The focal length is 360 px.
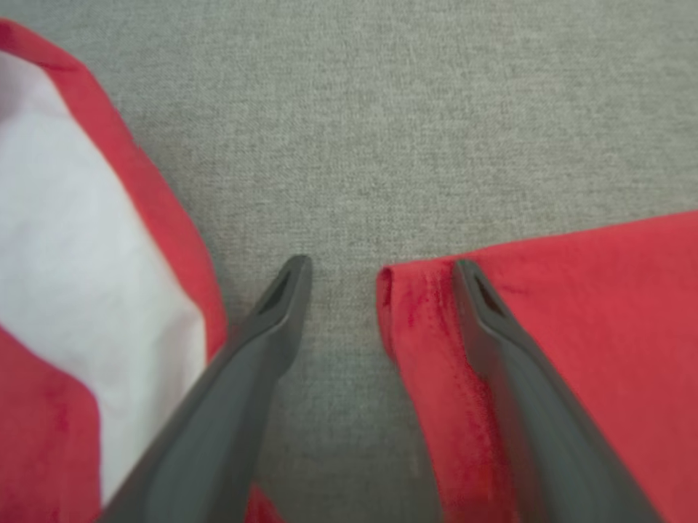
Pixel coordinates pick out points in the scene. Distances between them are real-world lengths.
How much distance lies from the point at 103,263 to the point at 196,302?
0.021 m

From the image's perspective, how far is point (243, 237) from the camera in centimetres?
10.7

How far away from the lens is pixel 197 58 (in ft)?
0.419

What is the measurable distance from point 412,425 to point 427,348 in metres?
0.020

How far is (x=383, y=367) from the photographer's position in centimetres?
9.4

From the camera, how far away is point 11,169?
0.079 m

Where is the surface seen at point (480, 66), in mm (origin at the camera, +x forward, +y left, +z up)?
(116, -45, 68)

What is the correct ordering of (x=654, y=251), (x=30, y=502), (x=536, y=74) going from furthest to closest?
1. (x=536, y=74)
2. (x=654, y=251)
3. (x=30, y=502)

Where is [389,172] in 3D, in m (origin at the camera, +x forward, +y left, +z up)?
(0.108, -0.013, 0.028)

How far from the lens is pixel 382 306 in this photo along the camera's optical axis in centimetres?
9.7

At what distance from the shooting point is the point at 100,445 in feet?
0.243

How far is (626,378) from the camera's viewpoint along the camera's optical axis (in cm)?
8.6

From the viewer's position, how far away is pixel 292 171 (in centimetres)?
11.1

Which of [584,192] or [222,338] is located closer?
[222,338]

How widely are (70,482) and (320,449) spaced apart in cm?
5.2

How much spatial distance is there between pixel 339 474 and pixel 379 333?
3.6cm

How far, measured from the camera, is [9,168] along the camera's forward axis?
7.9 centimetres

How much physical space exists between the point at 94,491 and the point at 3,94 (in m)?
0.090

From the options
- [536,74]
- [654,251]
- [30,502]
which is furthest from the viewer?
[536,74]

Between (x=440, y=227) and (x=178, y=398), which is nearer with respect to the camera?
(x=178, y=398)

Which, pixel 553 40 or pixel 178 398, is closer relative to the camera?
pixel 178 398

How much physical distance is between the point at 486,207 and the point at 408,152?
0.030m

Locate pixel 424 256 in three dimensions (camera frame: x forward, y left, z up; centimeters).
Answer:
(10.0, -2.2, 0.2)
